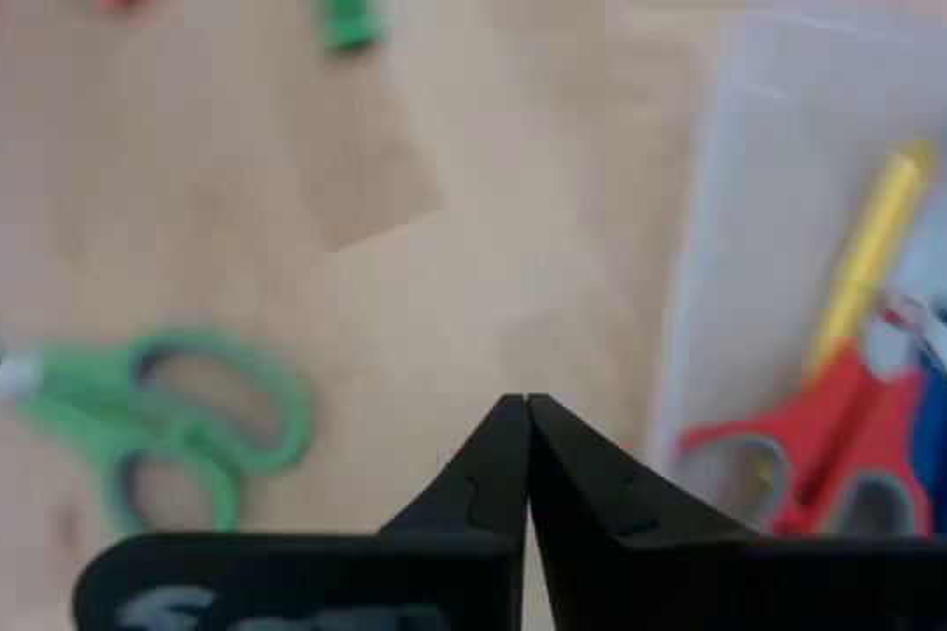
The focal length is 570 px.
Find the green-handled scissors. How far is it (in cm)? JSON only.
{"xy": [76, 388], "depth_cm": 19.7}
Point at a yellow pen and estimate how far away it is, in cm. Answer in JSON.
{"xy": [888, 216], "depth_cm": 19.4}
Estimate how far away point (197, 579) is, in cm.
3.5
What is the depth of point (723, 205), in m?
0.211
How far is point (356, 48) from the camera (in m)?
0.227
